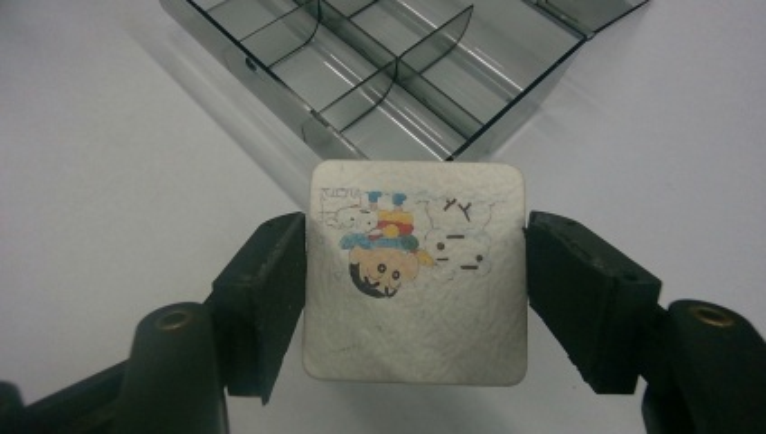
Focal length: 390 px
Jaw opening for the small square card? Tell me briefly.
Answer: 0.052 m or so.
